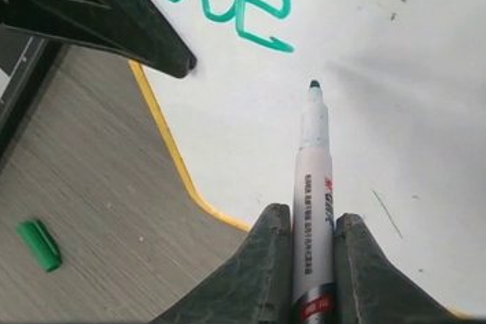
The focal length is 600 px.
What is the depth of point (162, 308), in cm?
39.1
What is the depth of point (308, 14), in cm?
18.4
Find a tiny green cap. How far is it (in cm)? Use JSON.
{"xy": [33, 235], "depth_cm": 42.1}
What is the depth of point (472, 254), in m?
0.247
